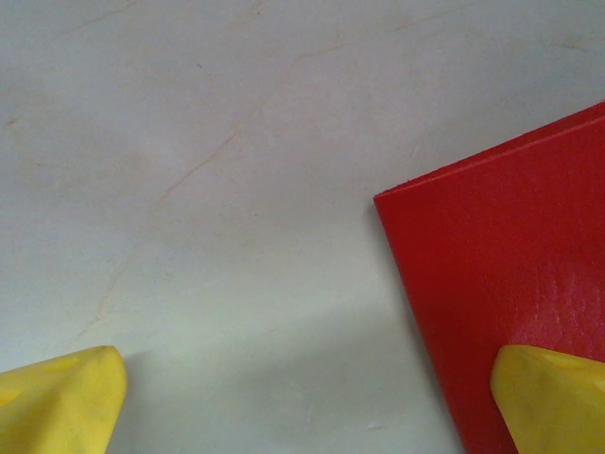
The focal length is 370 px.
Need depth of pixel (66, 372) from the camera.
7.7 centimeters.
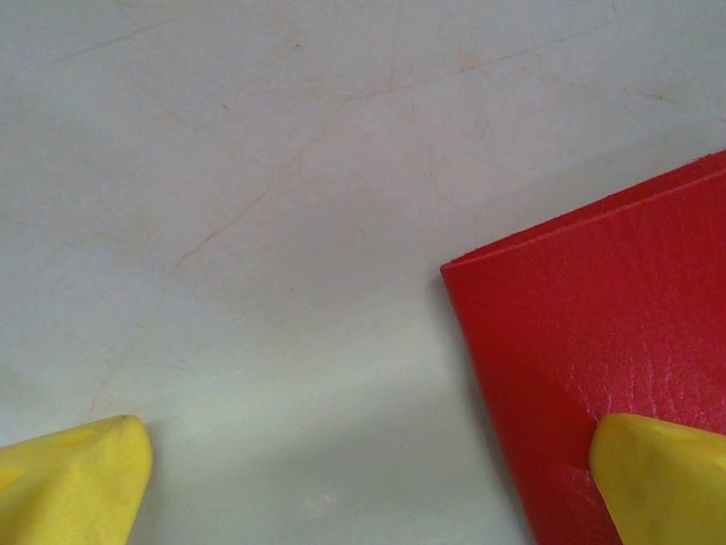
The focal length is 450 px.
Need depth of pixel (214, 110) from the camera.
9.6 centimeters.
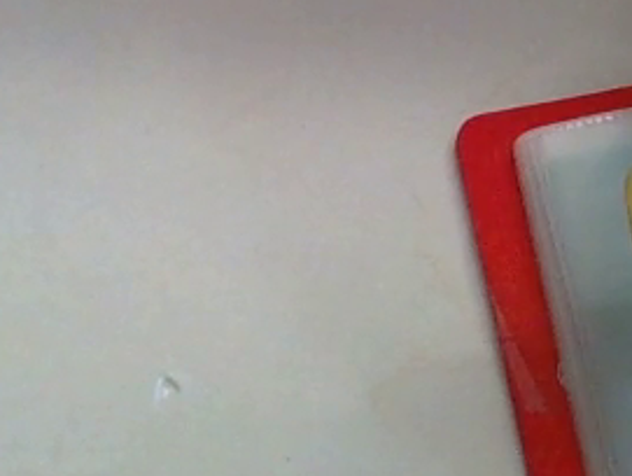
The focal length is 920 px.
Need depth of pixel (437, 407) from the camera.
18.2 centimeters.
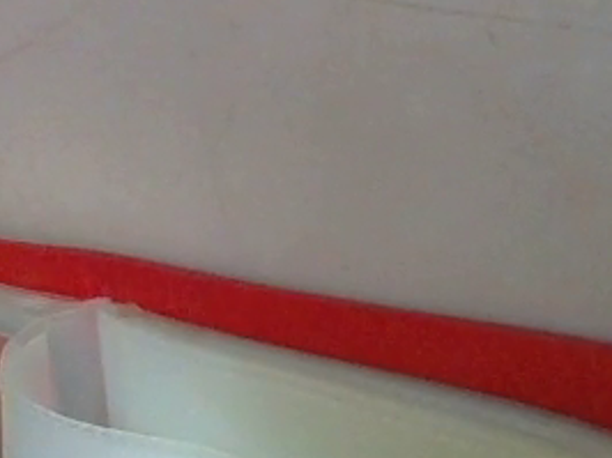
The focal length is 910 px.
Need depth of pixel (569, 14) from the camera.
8.0 centimeters.
